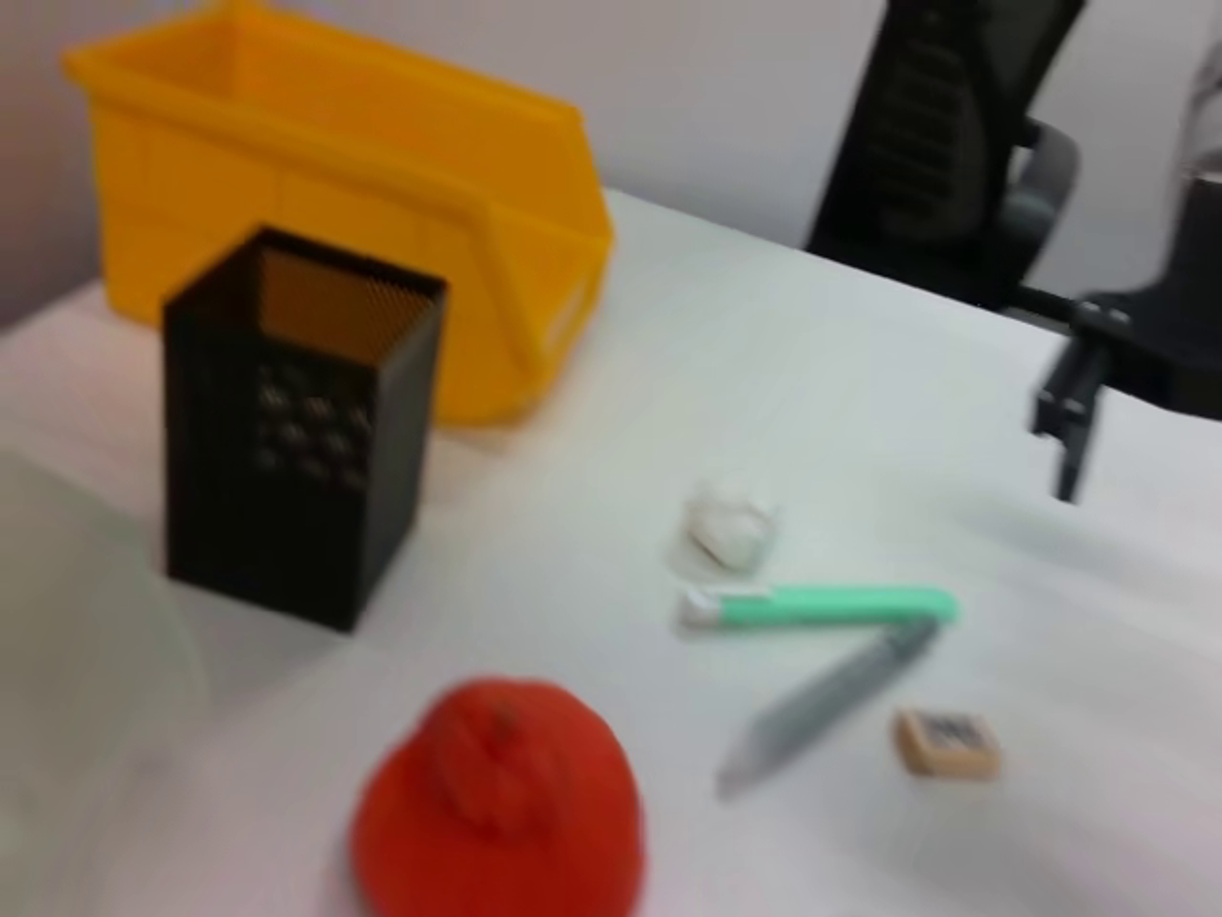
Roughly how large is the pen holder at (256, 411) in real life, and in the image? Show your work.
Real size ≈ 12.7 cm
Edges: (259, 603), (317, 244)
Size in the image = √((317 − 259)² + (603 − 244)²) = 364 px
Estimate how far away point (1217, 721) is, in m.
0.473
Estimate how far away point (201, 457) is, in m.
0.379
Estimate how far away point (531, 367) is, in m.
0.493
